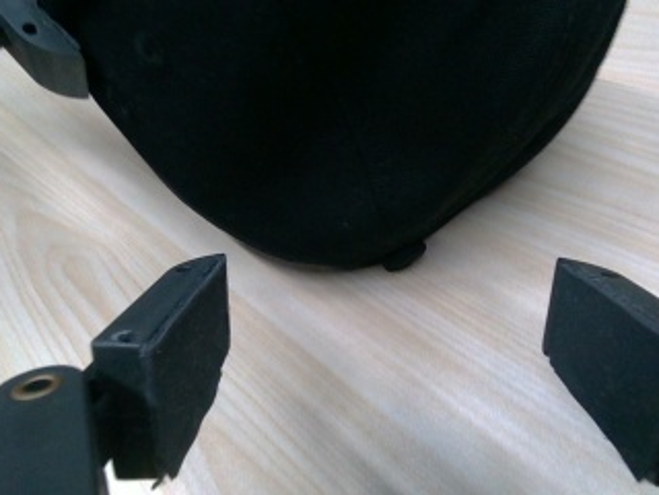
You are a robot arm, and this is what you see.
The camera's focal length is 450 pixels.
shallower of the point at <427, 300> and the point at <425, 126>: The point at <425, 126>
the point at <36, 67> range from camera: 0.131 meters
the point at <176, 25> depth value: 0.112 meters
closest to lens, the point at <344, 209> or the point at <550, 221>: The point at <344, 209>
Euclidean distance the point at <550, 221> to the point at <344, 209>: 0.089 meters
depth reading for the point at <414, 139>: 0.125 meters
